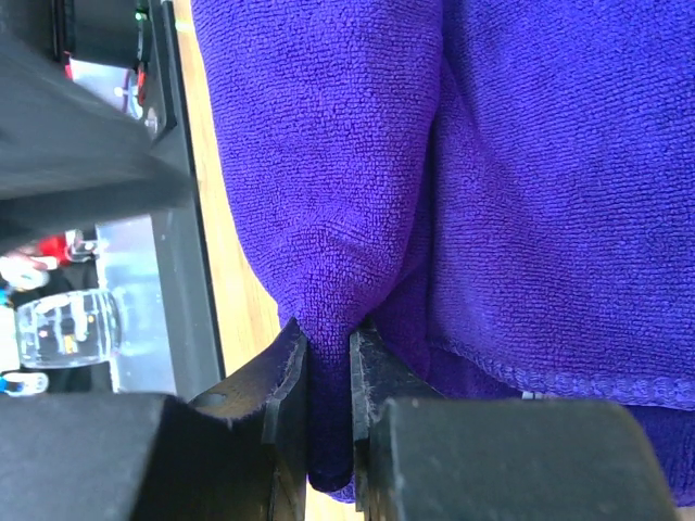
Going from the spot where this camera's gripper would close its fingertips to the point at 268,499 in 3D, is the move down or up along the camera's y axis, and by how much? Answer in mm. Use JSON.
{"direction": "down", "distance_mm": 25}

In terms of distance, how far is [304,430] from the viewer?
10.8 cm

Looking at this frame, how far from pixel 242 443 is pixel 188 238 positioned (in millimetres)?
333

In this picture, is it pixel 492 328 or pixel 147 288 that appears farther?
pixel 147 288

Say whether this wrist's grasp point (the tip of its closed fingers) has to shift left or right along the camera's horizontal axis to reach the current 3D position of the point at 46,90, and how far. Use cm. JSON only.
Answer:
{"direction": "left", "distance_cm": 7.5}

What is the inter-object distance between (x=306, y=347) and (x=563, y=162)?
0.081m

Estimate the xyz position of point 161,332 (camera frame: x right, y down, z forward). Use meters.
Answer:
(-0.208, 0.076, 0.471)

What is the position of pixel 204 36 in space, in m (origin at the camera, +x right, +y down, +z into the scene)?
(-0.042, -0.066, 0.123)

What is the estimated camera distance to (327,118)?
0.114 m

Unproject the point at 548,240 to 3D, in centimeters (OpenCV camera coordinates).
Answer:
(5.1, -0.6, 11.0)

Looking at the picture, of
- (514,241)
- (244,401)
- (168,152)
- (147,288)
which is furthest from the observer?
(147,288)

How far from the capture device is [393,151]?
0.367 feet

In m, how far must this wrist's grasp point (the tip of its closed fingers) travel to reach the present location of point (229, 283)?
0.178

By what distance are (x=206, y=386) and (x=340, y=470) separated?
0.165 feet

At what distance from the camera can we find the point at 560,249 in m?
0.109

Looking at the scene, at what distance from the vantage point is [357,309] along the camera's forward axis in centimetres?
11.6

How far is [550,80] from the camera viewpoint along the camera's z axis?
10.7cm

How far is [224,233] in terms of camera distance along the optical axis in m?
0.305

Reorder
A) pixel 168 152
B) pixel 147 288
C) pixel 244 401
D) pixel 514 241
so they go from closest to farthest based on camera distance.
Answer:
pixel 244 401
pixel 514 241
pixel 168 152
pixel 147 288

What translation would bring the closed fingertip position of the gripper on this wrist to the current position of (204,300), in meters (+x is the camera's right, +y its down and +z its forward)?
(-0.114, 0.011, 0.203)

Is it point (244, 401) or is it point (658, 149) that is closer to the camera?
point (244, 401)

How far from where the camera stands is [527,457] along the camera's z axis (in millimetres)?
31

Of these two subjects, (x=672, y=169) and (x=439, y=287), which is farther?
(x=439, y=287)

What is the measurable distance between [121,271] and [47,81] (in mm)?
556

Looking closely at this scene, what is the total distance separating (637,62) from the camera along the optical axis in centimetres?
9.4

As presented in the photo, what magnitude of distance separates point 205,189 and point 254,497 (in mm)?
287

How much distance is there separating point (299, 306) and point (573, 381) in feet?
0.239
